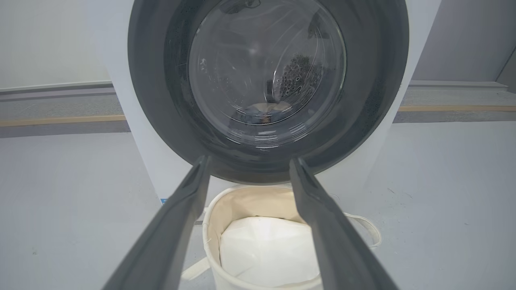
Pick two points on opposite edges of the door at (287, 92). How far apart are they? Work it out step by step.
Actual span ≈ 46.8 cm
Endpoints: (135, 92), (397, 92)
Span in the image = 397 − 135 = 262 px
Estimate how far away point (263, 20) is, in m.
0.333
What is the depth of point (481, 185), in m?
0.792
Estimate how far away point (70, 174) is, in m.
0.852
